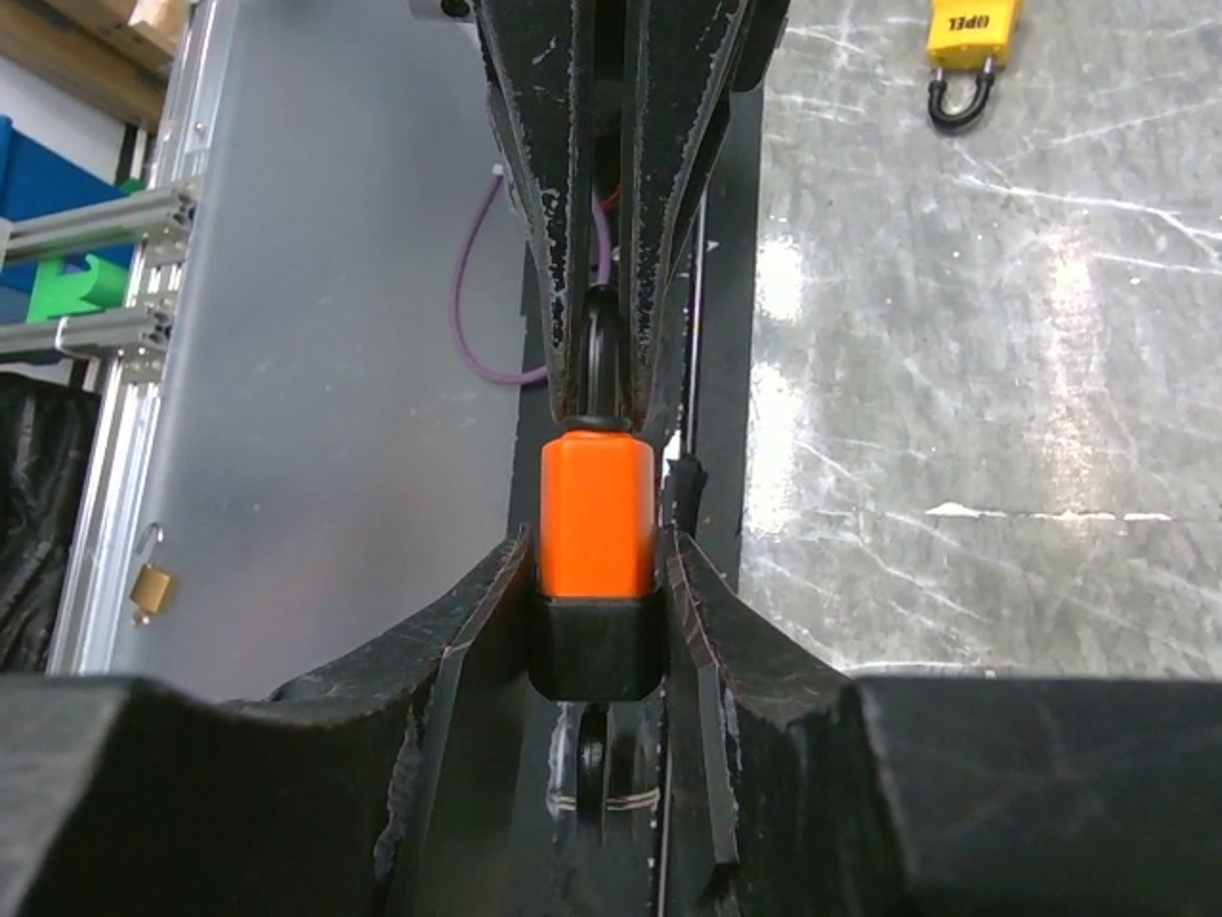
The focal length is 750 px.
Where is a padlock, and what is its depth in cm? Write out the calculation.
Location: (155, 583)
Edges: (148, 622), (160, 527)
Size in pixels = √((160 - 148)² + (622 - 527)²) = 96 px
Physical size ≈ 7.9 cm
Distance from the camera = focal length × physical size / size in pixels = 750 × 7.9 / 96 = 61.7 cm
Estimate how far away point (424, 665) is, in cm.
8.1
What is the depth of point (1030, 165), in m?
0.423
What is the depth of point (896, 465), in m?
0.417
